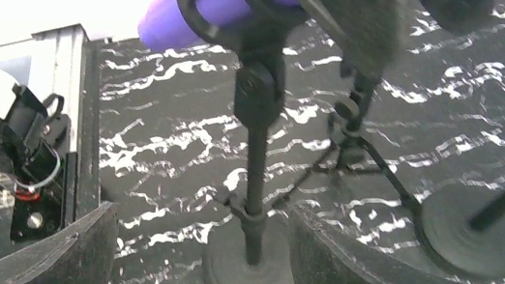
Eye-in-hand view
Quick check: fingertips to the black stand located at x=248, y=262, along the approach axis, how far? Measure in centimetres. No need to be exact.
11 centimetres along the approach axis.
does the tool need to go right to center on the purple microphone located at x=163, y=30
no
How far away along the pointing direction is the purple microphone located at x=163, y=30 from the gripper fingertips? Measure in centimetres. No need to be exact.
Approx. 8 centimetres.
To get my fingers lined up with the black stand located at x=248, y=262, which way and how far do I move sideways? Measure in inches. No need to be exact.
2 inches to the right, roughly.
